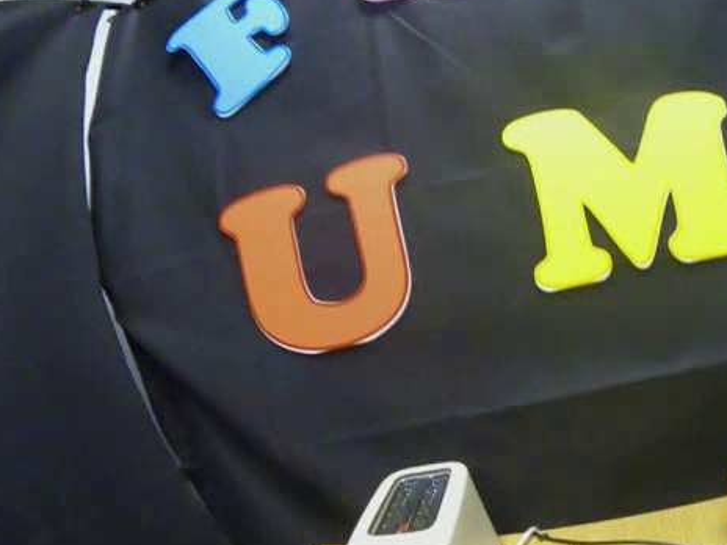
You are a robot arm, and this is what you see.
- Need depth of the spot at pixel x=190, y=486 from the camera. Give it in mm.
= 805
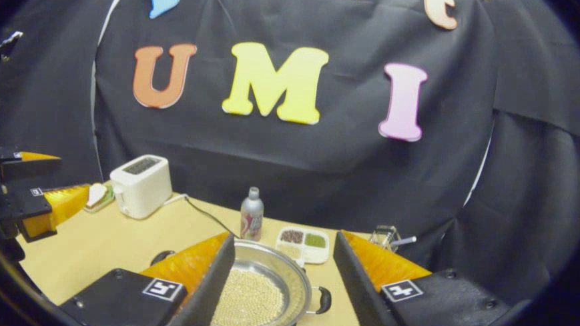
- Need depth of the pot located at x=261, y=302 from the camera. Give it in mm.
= 347
